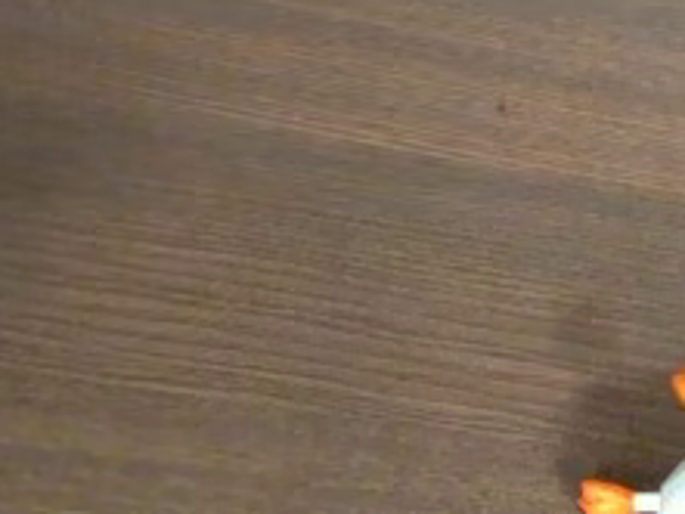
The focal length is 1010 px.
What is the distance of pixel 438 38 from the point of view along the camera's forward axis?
0.413 metres

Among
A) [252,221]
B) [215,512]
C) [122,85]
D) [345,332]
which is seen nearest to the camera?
[215,512]

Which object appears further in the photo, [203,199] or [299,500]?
[203,199]

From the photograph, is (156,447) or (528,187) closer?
(156,447)

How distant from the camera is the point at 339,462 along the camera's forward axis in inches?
13.02

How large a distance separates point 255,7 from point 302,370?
15.7 centimetres

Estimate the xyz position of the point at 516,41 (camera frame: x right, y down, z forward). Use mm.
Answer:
(71, -86, 411)

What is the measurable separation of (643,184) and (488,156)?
0.197ft

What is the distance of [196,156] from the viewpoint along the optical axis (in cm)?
39.0

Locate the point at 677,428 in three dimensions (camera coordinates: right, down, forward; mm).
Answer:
(115, 58, 330)

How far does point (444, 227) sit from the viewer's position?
372 mm

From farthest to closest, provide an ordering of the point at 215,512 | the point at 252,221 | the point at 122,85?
the point at 122,85 → the point at 252,221 → the point at 215,512

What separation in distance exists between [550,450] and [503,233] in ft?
0.277

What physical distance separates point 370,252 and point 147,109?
0.103 m

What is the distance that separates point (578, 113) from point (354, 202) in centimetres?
9.6

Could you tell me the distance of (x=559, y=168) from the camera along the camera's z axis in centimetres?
38.2

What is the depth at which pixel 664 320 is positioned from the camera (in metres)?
0.350

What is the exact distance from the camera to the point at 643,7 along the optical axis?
16.45 inches

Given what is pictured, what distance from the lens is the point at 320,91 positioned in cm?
40.2

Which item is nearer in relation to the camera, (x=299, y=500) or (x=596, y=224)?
(x=299, y=500)

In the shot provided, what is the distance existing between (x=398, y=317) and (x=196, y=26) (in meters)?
0.148

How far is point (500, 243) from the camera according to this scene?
1.206 feet

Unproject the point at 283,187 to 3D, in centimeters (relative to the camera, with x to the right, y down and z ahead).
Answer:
(-2.0, -2.5, 38.3)
